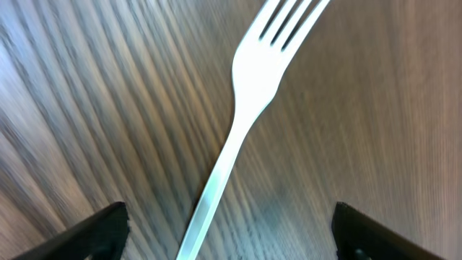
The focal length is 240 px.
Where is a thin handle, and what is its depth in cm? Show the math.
Location: (207, 205)
Edge pixels: (204, 188), (221, 195)
Span in the image = √((221 − 204)² + (195 − 188)²) = 18 px
Physical span ≈ 1.0 cm
Distance from the camera = focal length × physical span ÷ span in the image = 240 × 1.0 ÷ 18 = 13.3 cm
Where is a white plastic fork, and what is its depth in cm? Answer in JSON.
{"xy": [262, 60], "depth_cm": 11.6}
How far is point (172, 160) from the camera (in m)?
0.115
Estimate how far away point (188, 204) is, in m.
0.124
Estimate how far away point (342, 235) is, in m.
0.086
